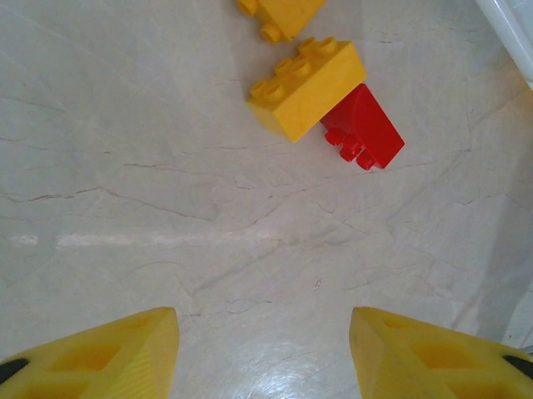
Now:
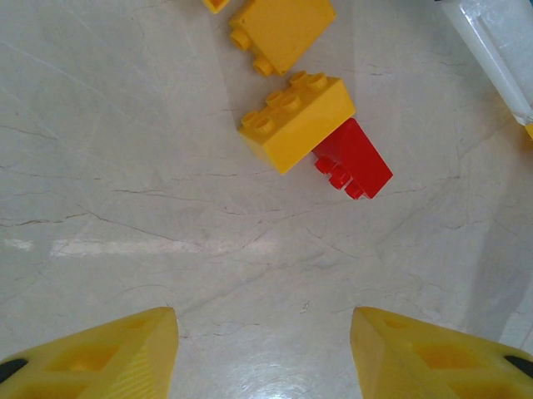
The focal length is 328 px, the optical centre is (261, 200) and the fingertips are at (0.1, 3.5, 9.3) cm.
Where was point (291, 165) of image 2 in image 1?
[302, 132]
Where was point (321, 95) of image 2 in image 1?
[332, 59]
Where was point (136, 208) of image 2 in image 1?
[147, 182]
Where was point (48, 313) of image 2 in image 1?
[63, 291]
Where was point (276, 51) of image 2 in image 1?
[285, 15]
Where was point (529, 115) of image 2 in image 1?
out of view
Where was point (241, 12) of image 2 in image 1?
out of view
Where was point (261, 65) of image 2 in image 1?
[270, 31]
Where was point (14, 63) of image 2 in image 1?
[20, 31]
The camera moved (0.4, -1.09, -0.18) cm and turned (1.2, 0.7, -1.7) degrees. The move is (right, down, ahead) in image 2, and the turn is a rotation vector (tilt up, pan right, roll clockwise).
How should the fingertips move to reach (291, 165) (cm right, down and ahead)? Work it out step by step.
Match in image 1: (302, 132)
Lens distortion: small
Without the rotation = (302, 132) rotated by (-1.2, -0.7, 1.7) degrees = (300, 140)
Shift in y = 140 - 165 = -25 px
Pixels from centre = 140 - 200 = -60 px
Depth = (focal length * move down - pixels from centre * move ahead) / shift = (328 * (-1.09) - (-60) * (-0.18)) / (-25) = (-357.52 - 10.8) / (-25) = -368.32 / (-25) = 14.7 cm
Right of the camera = (x - centre x) * depth / focal length = (291 - 261) * 14.7 / 328 = 1.3 cm
Down from the camera = (y - centre y) * depth / focal length = (165 - 200) * 14.7 / 328 = -1.6 cm
Offset = (right, down, depth) - fingertips = (1.3, -1.6, 14.7) - (0.1, 3.5, 9.3) = (1.2, -5.1, 5.4) cm
Between the fingers? no
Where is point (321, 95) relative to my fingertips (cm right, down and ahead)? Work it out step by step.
Match in image 1: (332, 59)
Lens distortion: small
Without the rotation = (332, 59) rotated by (-1.2, -0.7, 1.7) degrees = (331, 69)
Shift in y = 69 - 95 = -26 px
Pixels from centre = 69 - 200 = -131 px
Depth = (focal length * move down - pixels from centre * move ahead) / shift = (328 * (-1.09) - (-131) * (-0.18)) / (-26) = (-357.52 - 23.58) / (-26) = -381.1 / (-26) = 14.7 cm
Right of the camera = (x - centre x) * depth / focal length = (321 - 261) * 14.7 / 328 = 2.7 cm
Down from the camera = (y - centre y) * depth / focal length = (95 - 200) * 14.7 / 328 = -4.7 cm
Offset = (right, down, depth) - fingertips = (2.7, -4.7, 14.7) - (0.1, 3.5, 9.3) = (2.6, -8.2, 5.4) cm
Between the fingers? no
